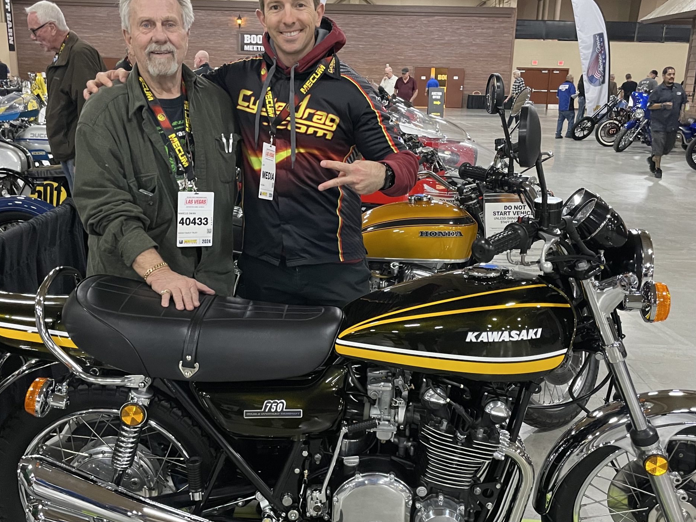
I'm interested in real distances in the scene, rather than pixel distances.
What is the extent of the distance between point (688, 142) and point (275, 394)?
1370 cm

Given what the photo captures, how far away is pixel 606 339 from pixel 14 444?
1.72 metres

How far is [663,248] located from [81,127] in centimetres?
584

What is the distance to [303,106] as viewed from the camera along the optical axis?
2.18m

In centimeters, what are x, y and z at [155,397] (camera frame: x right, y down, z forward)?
(-55, 39, 190)

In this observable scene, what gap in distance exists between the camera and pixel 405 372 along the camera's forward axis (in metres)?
1.84

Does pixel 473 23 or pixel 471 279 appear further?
pixel 473 23

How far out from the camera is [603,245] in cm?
186

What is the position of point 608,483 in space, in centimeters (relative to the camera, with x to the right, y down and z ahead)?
(83, 72, 216)

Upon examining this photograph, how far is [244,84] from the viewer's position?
7.44 feet

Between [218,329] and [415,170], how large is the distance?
89 centimetres

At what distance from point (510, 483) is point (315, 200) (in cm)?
106

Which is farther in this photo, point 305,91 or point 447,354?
point 305,91

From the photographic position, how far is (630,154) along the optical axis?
13.9m

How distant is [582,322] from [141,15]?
159 cm

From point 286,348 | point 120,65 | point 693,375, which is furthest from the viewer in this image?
point 693,375

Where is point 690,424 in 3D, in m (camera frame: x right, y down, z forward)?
(0.96, 0.46, 1.89)

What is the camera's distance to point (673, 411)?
75.3 inches

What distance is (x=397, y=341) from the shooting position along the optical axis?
1.75 m

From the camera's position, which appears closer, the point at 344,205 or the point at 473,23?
the point at 344,205

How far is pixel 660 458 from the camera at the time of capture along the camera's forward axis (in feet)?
6.06

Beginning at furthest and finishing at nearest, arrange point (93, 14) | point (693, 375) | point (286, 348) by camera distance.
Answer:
1. point (93, 14)
2. point (693, 375)
3. point (286, 348)

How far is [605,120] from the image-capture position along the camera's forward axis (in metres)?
15.3
